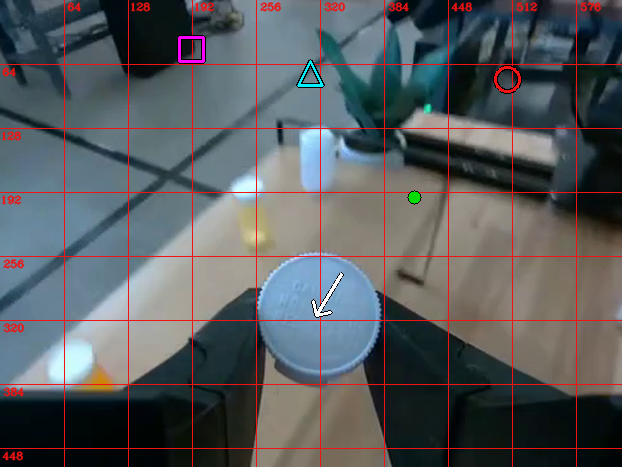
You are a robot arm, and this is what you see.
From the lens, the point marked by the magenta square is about 11.3 feet away.
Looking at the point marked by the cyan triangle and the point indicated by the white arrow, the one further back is the point marked by the cyan triangle.
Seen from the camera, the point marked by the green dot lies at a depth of 1.4 feet.
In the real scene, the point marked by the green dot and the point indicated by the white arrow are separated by 1.2 feet, point to point.
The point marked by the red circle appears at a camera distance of 8.3 feet.
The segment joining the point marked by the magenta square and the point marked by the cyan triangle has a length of 3.7 feet.
